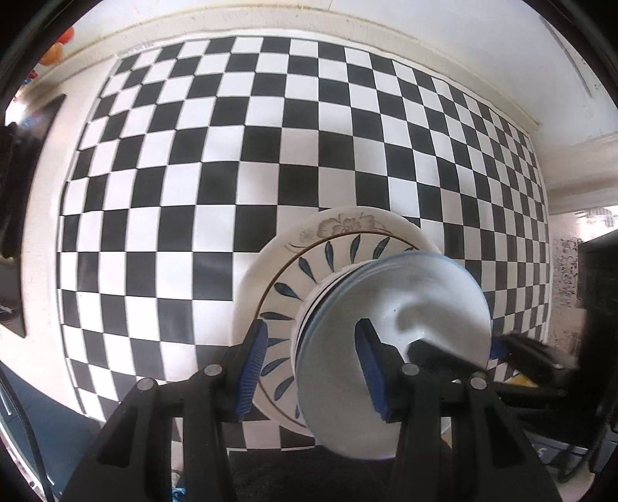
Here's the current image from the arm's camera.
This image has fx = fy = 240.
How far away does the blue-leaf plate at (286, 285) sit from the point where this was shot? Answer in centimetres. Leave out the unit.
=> 17.0
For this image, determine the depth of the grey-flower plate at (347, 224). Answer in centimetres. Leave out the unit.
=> 17.6
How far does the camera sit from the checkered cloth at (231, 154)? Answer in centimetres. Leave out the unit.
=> 19.8
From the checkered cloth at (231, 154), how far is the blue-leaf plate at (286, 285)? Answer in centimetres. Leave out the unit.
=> 13.4
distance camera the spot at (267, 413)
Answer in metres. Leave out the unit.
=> 0.158
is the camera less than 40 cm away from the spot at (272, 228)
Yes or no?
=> yes
